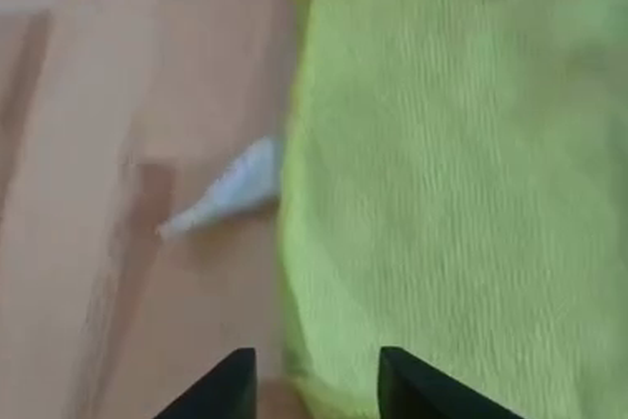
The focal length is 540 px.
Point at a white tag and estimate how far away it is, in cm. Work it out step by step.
Location: (232, 184)
Opposite edges: (215, 179), (246, 214)
Size in the image = √((246 − 215)² + (214 − 179)²) = 47 px
True size ≈ 1.5 cm
Distance from the camera = focal length × true size ÷ size in the image = 540 × 1.5 ÷ 47 = 17.2 cm
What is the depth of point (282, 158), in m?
0.16
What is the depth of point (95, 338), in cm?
16.1
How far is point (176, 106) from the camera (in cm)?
17.5
